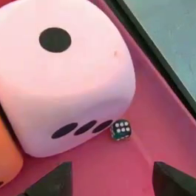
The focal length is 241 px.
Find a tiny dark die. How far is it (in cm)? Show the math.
Pixel: (120, 130)
Opposite edges: (121, 119), (121, 139)
Span in pixels = 139 - 119 = 20 px
Physical span ≈ 1.6 cm
Distance from the camera = focal length * physical span / span in pixels = 241 * 1.6 / 20 = 19.3 cm
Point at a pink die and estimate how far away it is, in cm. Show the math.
Pixel: (54, 73)
Opposite edges: (0, 103), (124, 43)
Span in pixels = sqrt((124 - 0)^2 + (103 - 43)^2) = 138 px
Physical span ≈ 7.9 cm
Distance from the camera = focal length * physical span / span in pixels = 241 * 7.9 / 138 = 13.8 cm
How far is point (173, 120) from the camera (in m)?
0.211
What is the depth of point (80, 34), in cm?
13.5
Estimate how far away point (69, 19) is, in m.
0.138
